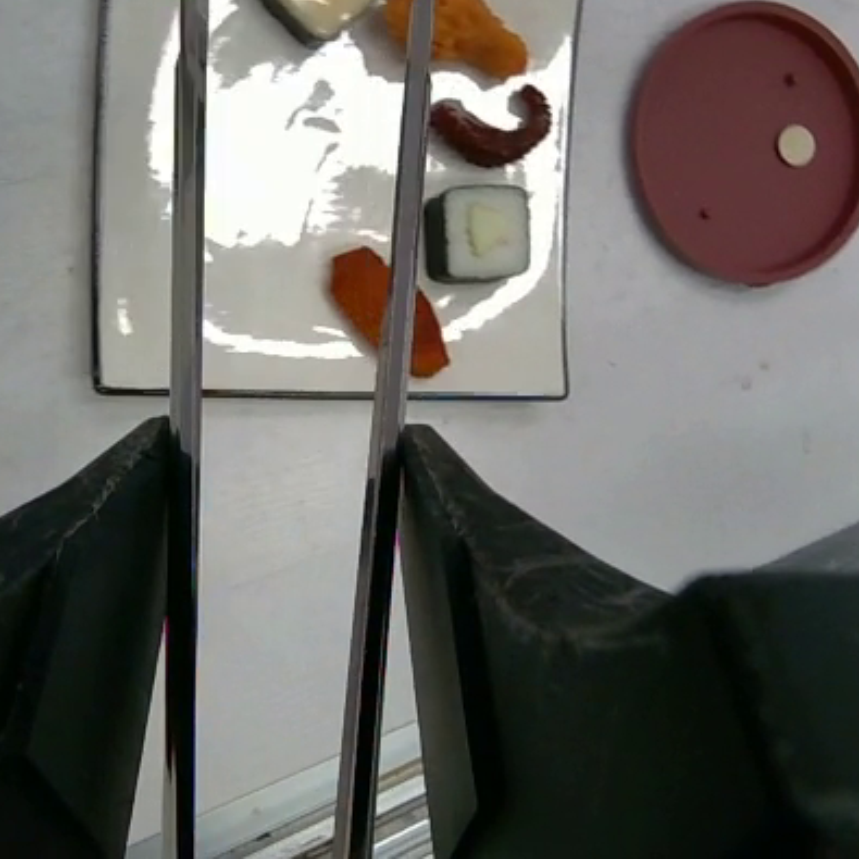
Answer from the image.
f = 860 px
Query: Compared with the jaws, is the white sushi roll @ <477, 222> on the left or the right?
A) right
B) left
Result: A
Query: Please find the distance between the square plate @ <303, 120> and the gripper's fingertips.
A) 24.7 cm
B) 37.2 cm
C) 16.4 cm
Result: A
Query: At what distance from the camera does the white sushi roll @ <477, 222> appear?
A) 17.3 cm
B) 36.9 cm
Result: B
